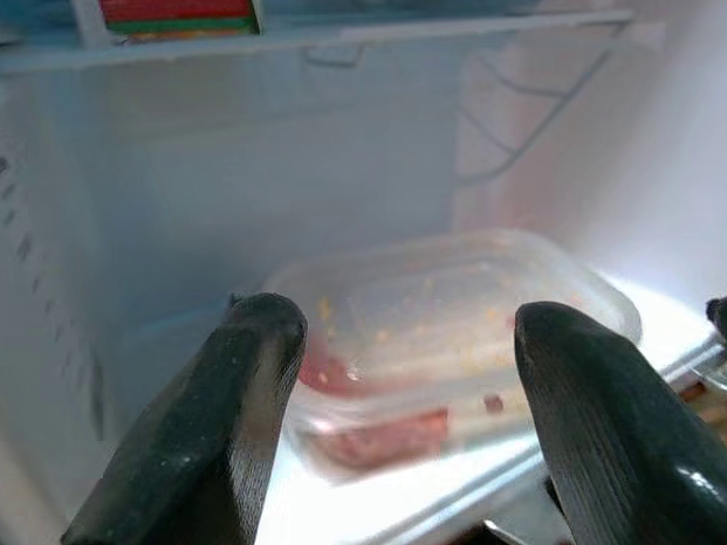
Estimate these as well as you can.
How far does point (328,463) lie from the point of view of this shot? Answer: 24.1 centimeters.
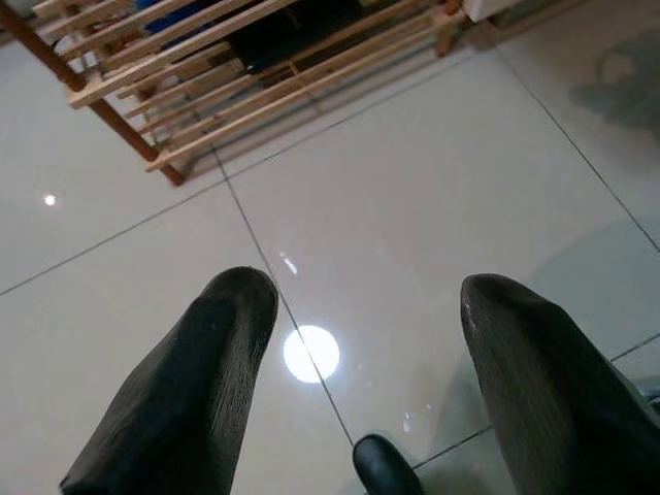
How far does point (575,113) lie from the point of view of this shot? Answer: 82.6 centimeters.
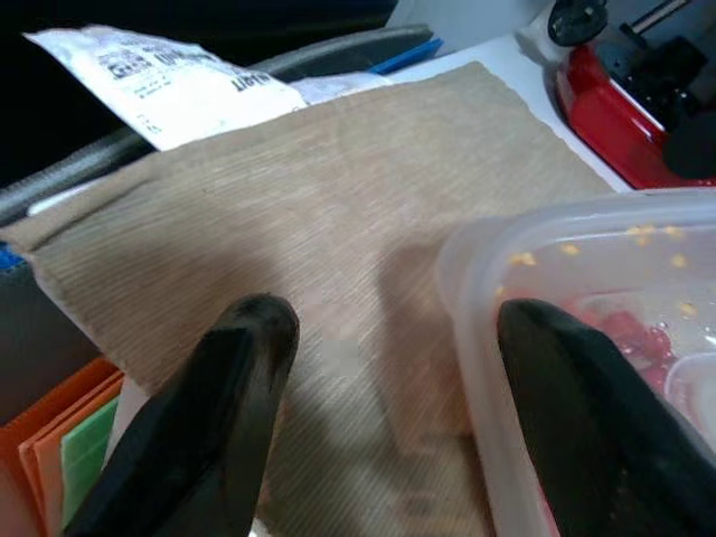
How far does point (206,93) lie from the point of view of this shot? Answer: 16.5 centimeters.
